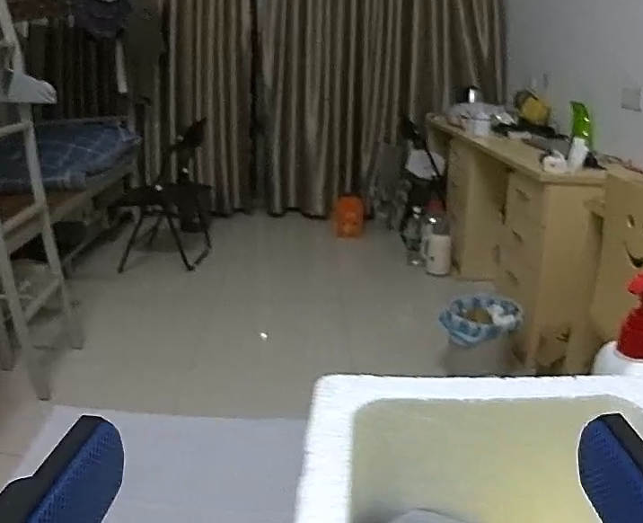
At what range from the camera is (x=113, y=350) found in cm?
205.2

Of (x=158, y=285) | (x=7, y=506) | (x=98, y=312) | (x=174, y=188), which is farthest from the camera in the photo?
(x=174, y=188)

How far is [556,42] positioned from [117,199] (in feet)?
8.999

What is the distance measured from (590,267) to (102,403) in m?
1.582

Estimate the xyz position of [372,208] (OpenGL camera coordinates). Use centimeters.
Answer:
(33.6, 34.8, -365.4)

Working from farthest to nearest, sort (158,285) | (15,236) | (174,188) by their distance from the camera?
(174,188)
(158,285)
(15,236)

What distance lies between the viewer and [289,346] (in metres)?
2.123

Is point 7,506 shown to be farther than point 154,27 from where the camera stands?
No

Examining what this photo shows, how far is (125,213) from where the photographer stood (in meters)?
3.483

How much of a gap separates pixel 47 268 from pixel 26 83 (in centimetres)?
74.8

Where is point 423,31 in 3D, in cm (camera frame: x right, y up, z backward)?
(67.8, 155.4, -347.8)

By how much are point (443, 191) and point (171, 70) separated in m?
1.985

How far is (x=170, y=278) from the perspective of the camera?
2.752 metres

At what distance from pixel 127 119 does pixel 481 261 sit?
8.028 ft

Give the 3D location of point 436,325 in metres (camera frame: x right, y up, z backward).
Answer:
(0.485, -0.272, -2.291)

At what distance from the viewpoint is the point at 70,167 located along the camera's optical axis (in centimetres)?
285.4

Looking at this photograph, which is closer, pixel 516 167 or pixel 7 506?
pixel 7 506

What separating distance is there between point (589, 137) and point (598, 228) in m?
1.252

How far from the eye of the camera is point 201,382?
186.9 centimetres

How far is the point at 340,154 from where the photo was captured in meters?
3.732

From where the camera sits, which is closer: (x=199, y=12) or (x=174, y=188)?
(x=174, y=188)

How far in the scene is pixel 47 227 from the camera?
1906 millimetres

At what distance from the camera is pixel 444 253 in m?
2.824
